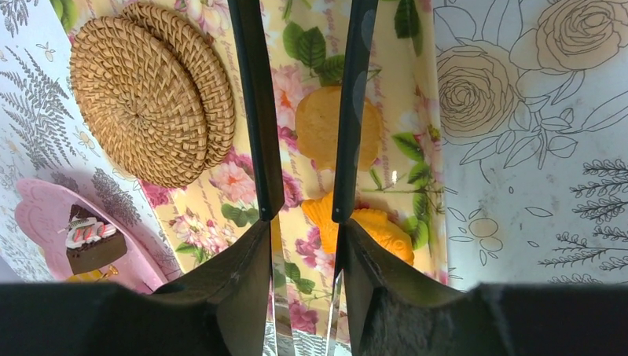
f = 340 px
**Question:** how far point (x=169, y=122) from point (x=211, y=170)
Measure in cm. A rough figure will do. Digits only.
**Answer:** 4

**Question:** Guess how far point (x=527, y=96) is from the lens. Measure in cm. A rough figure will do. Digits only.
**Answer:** 13

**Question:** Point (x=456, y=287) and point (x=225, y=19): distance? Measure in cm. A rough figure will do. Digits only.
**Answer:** 18

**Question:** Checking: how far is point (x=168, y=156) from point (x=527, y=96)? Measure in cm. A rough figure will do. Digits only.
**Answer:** 19

